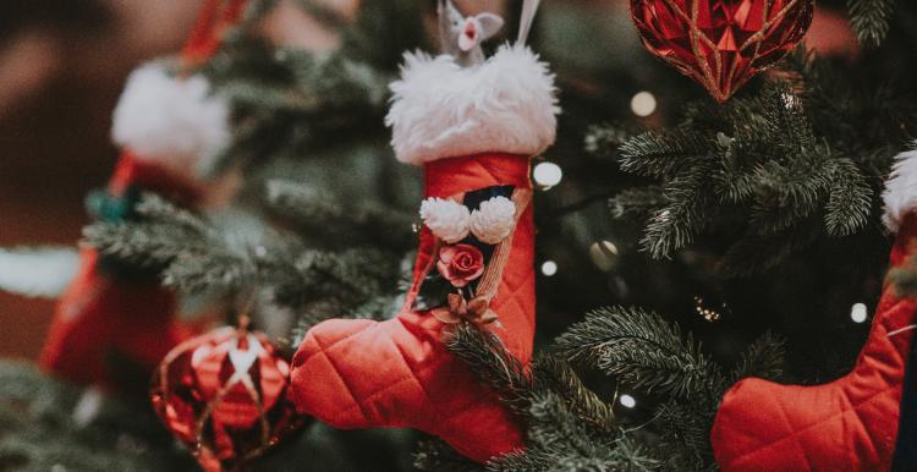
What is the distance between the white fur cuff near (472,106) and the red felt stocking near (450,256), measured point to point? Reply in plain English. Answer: Around 73 millimeters, point to point.
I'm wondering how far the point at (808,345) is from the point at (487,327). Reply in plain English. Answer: I get 166 millimeters.
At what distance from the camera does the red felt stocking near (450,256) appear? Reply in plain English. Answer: I'd say 539 millimeters.
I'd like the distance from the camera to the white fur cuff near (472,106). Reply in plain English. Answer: 545 millimeters or so.
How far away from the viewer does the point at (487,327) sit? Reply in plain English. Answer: That's 535 millimeters.
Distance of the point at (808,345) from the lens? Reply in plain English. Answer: The depth is 568 millimeters.
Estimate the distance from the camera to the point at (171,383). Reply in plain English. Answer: That's 621 millimeters.
